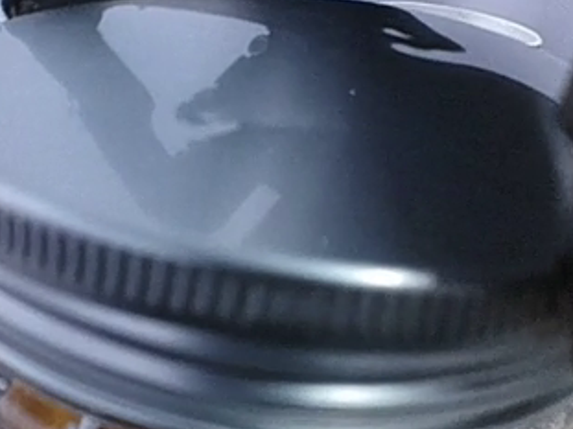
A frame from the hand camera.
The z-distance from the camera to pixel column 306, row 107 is 5.8cm.
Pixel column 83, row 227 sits 3.9cm from the camera.
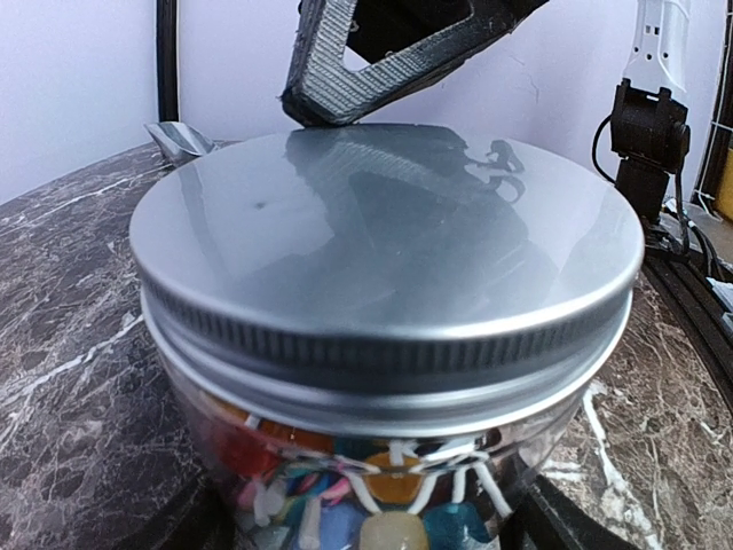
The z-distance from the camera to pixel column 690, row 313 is 21.7cm.
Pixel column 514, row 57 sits 50.7cm from the camera.
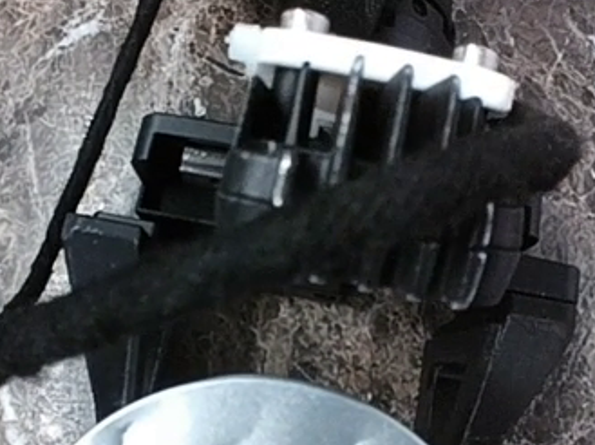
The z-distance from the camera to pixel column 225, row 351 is 19.7cm.
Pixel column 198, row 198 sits 15.4cm from the camera.
